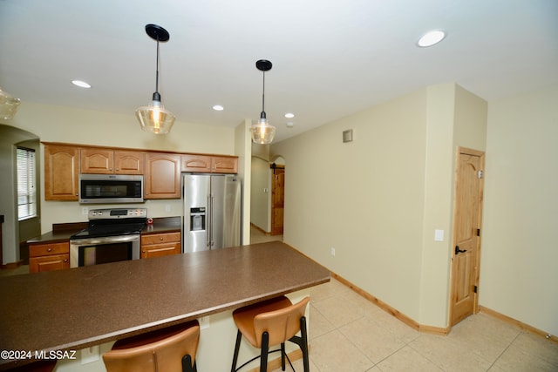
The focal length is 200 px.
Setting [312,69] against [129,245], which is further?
[129,245]

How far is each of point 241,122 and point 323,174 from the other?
1.78m

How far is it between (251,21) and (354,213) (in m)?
2.69

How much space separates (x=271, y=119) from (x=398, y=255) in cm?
277

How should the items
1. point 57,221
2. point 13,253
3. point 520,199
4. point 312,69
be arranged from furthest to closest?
point 13,253 > point 57,221 > point 520,199 > point 312,69

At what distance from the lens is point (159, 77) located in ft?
6.68

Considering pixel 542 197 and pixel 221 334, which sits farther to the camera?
pixel 542 197

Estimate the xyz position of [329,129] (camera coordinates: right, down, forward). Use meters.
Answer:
(0.91, -1.03, 3.57)

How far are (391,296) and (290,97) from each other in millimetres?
2860

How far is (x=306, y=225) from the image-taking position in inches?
166

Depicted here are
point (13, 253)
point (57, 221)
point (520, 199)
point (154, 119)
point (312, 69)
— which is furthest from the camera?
point (13, 253)

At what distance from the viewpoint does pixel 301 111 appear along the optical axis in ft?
9.88

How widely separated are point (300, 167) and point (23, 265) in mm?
5704

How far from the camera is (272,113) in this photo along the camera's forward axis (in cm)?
313

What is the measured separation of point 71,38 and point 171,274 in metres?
1.96

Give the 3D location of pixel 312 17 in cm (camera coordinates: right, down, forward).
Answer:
(22, -109, 128)

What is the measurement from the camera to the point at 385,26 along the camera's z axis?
1.34 metres

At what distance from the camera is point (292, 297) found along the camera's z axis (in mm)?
1747

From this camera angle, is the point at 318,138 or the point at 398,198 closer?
the point at 398,198

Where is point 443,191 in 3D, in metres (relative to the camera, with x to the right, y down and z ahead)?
(1.79, 0.06, 2.14)

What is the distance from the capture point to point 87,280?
1391 millimetres

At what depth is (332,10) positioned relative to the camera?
1.22 m

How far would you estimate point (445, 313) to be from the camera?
2.17 metres
